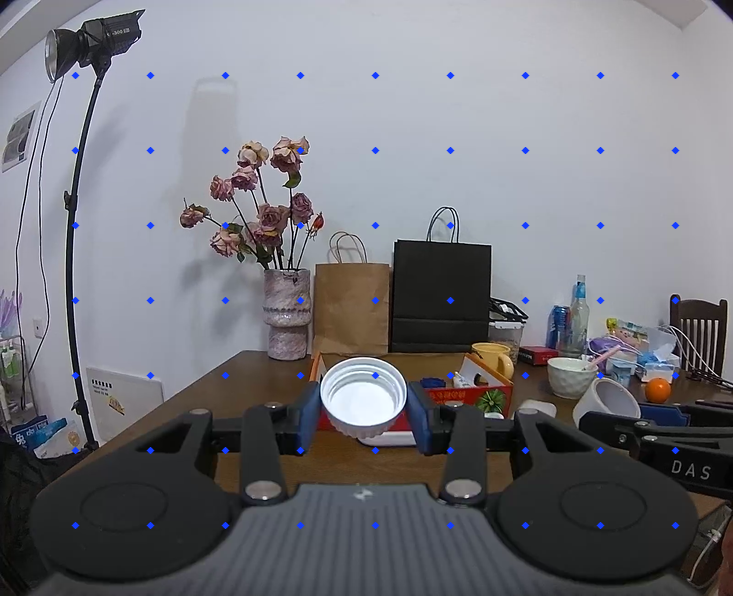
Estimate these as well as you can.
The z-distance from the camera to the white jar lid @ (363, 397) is 0.15 meters.
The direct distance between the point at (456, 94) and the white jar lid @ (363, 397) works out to 1.07 meters.
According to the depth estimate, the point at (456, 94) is 0.90 meters from the camera.
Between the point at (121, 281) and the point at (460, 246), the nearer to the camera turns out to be the point at (460, 246).
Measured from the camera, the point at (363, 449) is 0.45 meters away.
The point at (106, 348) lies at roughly 1.03 meters from the camera.
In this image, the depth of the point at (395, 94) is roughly 0.91 meters.
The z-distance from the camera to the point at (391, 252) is 0.96 meters.
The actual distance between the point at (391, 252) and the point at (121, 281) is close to 0.96 meters.
